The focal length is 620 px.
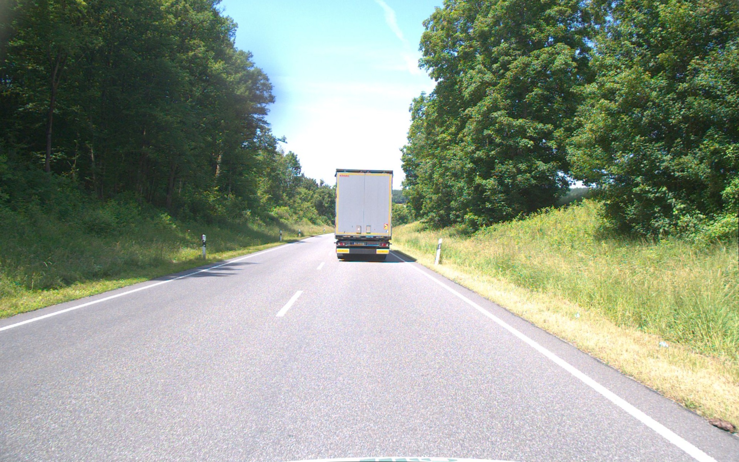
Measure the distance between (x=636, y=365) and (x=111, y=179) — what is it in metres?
38.9

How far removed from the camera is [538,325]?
1005 cm

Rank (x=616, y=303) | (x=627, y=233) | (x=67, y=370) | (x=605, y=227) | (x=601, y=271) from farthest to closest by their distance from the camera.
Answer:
(x=605, y=227)
(x=627, y=233)
(x=601, y=271)
(x=616, y=303)
(x=67, y=370)

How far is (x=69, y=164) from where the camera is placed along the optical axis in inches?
1709

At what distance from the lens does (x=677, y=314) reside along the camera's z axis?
929 centimetres

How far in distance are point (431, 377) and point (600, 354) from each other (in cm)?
253

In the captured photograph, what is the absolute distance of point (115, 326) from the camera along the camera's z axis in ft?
31.0

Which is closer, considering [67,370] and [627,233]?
[67,370]

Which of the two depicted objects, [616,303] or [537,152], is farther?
[537,152]

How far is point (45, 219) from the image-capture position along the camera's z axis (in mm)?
24706

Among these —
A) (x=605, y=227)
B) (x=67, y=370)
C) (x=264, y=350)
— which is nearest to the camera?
(x=67, y=370)

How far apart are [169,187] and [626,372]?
182 ft

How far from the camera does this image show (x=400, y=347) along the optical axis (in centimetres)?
799

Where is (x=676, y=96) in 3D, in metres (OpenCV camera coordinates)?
(8.19, -3.39, 16.92)

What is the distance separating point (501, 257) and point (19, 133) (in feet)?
120

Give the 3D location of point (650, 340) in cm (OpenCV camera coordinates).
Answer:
(395, 155, 892)

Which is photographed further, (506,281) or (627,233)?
(627,233)

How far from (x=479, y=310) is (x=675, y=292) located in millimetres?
3507

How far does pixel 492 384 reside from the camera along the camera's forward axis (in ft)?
20.5

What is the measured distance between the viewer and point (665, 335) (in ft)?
31.1

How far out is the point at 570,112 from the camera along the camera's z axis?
39.0 m

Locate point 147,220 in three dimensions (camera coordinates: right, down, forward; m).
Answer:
(-15.01, -0.40, 40.84)

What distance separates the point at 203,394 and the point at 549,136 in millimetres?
33526
